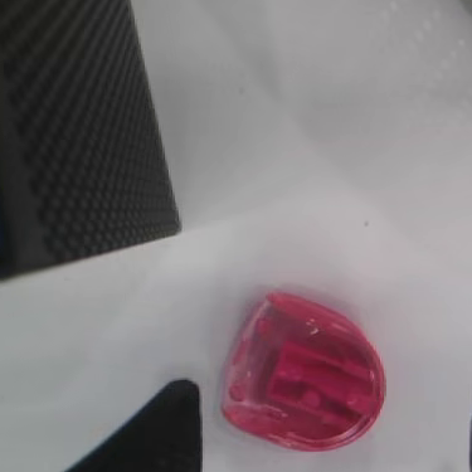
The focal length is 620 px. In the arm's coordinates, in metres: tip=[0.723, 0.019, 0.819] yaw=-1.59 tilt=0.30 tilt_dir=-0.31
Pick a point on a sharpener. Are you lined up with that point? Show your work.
Sharpener: pixel (302, 389)
Going straight down, the gripper lands at: (322, 373)
Error right in the picture ≈ -0.005 m
Error up in the picture ≈ -0.004 m
Picture right, in the arm's axes = (cos(yaw), sin(yaw)) = (cos(-1.59), sin(-1.59)) = (-0.019, -1.000)
Picture up, in the arm's axes = (-sin(yaw), cos(yaw)) = (1.000, -0.019)
Move = error right × picture right + error up × picture up = -0.005 × (-0.019, -1.000) + (-0.004) × (1.000, -0.019) = (-0.004, 0.005) m
Target = tip + move = (0.723, 0.019) + (-0.004, 0.005) = (0.719, 0.024) m
Distance to move = √((-0.004)² + 0.005²) = 0.006 m
Lined up (within 0.02 m)? 0.006 < 0.02, so yes
